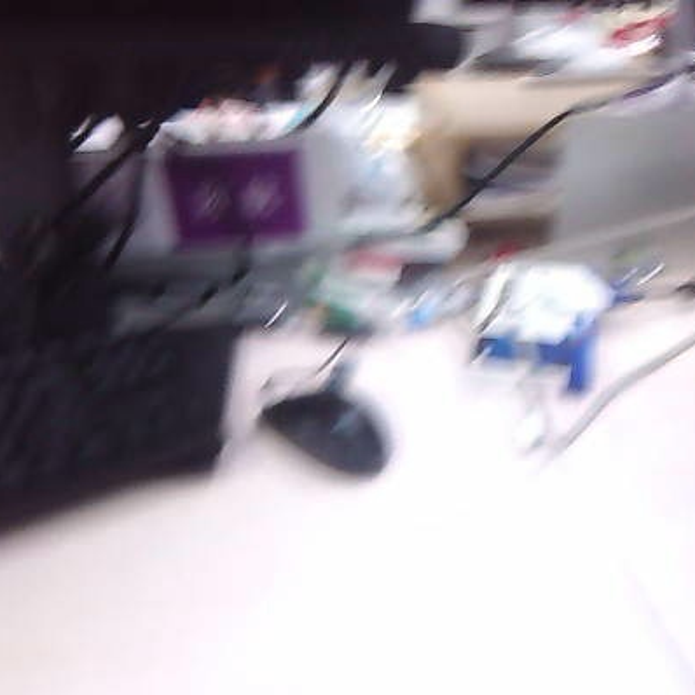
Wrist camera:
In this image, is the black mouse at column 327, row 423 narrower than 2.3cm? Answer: no
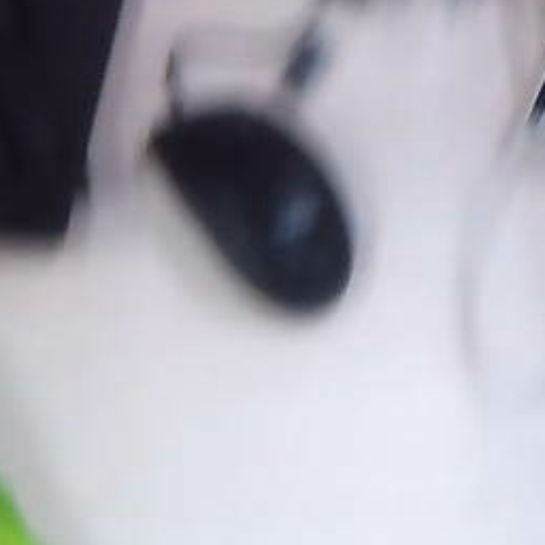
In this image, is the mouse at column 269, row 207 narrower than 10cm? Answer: yes
